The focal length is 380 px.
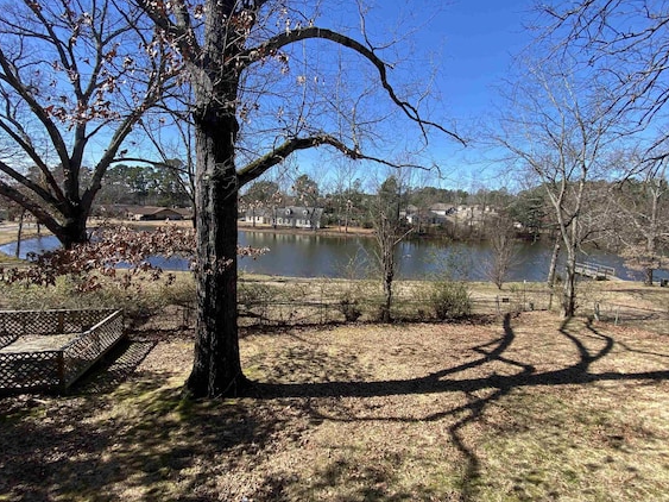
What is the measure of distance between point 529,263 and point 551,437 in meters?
25.7

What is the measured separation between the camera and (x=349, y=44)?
4622mm

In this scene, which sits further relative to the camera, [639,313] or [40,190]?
[639,313]

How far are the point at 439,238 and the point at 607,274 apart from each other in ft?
34.9

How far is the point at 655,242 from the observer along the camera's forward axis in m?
15.1

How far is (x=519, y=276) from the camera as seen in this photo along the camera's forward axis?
24.1 meters

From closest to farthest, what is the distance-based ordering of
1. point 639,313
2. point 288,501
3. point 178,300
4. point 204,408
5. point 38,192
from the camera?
point 288,501
point 204,408
point 38,192
point 178,300
point 639,313

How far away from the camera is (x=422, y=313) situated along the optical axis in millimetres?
9721

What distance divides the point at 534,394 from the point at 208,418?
415cm

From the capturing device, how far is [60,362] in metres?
5.00

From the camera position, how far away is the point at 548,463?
139 inches

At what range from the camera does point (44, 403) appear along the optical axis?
4.73 m

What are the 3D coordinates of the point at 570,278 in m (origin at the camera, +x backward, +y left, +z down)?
(-9.82, -6.06, 0.72)

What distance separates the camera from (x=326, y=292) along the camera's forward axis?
33.5ft

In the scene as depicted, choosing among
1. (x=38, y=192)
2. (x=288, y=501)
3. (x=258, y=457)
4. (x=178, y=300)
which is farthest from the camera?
(x=178, y=300)

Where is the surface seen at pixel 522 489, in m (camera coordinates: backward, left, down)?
(-3.17, -1.57, 1.99)

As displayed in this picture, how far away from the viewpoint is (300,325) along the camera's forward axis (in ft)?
28.7

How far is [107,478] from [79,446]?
770 mm

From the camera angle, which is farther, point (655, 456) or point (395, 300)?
point (395, 300)

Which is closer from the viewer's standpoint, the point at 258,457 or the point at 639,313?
the point at 258,457

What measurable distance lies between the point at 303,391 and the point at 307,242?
31.1 metres

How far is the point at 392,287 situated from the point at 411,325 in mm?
1872

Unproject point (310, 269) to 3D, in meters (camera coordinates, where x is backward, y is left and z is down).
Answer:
(-21.44, 1.35, 1.06)
